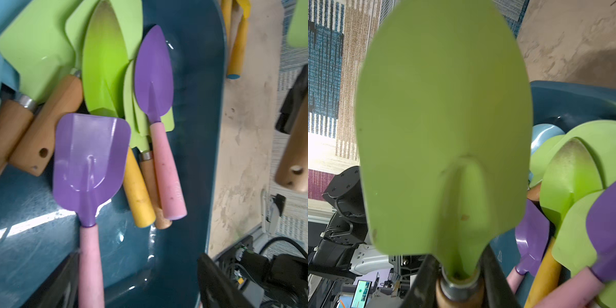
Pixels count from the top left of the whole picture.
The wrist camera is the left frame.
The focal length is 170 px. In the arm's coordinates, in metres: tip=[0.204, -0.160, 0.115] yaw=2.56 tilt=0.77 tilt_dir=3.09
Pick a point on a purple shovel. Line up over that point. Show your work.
Purple shovel: at (91, 154)
Spot straight below the gripper: (80, 198)
Offset right in the image ≈ 0.007 m
Offset up in the image ≈ 0.040 m
Image right, in the arm's axes = (cos(yaw), sin(yaw)) = (cos(2.56), sin(2.56)) = (-0.836, 0.549)
Image up, in the arm's axes = (-sin(yaw), cos(yaw)) = (-0.549, -0.836)
Move = offset right × image right + offset up × image up = 0.007 × (-0.836, 0.549) + 0.040 × (-0.549, -0.836) = (-0.028, -0.030) m
New position = tip + move = (0.204, -0.160) + (-0.028, -0.030) = (0.176, -0.190) m
Distance to move = √((-0.028)² + (-0.030)²) = 0.041 m
Lined up before moving (within 0.02 m)? 0.041 ≥ 0.02, so no
